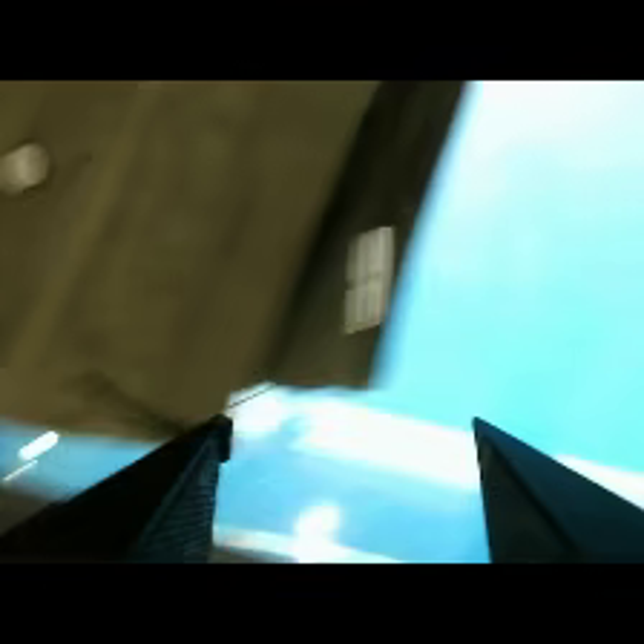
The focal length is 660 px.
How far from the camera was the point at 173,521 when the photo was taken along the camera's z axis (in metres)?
0.130

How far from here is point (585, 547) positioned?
10.7cm

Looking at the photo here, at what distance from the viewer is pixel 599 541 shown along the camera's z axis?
0.104m

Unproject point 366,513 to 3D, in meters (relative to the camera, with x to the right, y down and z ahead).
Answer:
(0.043, 0.078, 0.328)

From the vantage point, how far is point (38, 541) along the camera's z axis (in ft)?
0.338

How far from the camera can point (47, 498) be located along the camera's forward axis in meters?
0.355

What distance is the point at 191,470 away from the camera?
136mm

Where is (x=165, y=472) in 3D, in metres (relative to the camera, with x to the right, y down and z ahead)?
(-0.022, 0.023, 0.129)

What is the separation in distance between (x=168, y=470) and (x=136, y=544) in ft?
0.071

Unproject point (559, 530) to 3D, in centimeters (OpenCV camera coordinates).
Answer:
(4.9, 3.0, 11.6)

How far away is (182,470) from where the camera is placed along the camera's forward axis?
0.433 feet

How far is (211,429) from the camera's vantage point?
15.5cm

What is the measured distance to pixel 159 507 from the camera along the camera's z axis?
12.1 centimetres
